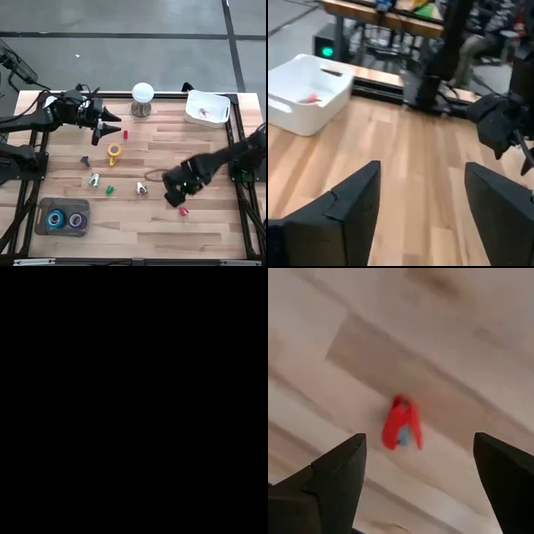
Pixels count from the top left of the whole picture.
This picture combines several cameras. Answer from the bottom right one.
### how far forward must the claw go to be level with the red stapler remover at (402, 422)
6.2 cm

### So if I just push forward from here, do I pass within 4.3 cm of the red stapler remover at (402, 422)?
Yes

